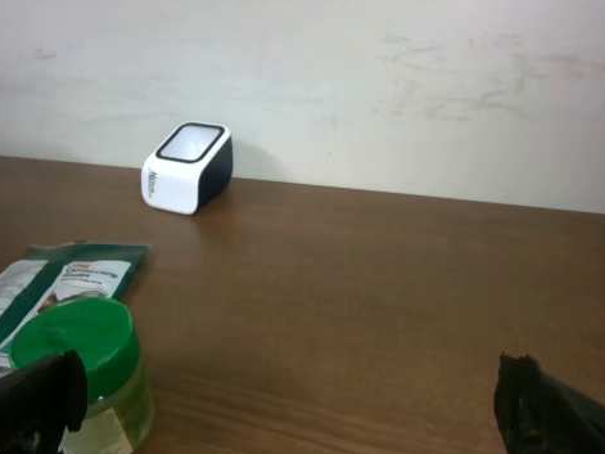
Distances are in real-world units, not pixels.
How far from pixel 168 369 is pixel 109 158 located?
0.489m

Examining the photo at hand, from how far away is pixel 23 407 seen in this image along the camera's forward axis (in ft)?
0.246

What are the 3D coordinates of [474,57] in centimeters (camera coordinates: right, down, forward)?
(21.2, -20.9, 52.4)

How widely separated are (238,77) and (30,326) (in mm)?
452

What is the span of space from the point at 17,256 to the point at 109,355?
0.312m

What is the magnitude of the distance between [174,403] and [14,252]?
0.974 feet

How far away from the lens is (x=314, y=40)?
0.548m

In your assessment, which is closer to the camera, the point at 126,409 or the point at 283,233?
the point at 126,409

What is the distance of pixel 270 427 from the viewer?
275 mm

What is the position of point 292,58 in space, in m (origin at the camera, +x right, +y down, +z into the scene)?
(-0.014, -0.228, 0.563)

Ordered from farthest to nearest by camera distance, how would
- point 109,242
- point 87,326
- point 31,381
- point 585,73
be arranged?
1. point 585,73
2. point 109,242
3. point 87,326
4. point 31,381

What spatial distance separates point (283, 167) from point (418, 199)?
0.204 meters

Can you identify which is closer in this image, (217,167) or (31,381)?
(31,381)

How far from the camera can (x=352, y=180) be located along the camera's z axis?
626 mm

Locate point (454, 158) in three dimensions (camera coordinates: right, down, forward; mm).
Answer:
(208, -94, 585)

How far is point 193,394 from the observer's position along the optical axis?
0.970 feet

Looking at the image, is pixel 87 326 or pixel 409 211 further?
pixel 409 211

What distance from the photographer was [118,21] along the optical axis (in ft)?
1.906

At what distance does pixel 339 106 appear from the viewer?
580 mm

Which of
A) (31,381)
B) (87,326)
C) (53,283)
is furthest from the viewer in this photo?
(53,283)

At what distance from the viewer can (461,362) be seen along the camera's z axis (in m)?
0.335

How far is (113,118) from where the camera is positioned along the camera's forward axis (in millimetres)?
652

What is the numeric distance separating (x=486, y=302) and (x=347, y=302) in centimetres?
13.2
